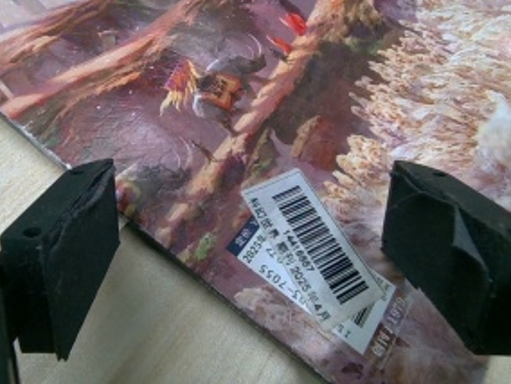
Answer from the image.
- How big is the barcode sticker @ <326, 269> along its longest side? [cm] Tell me briefly.
- My estimate is 4.0 cm.
- Which of the book @ <229, 69> or the barcode sticker @ <326, 269> is the shorter distance from the camera? Tell me briefly.
- Going with the barcode sticker.
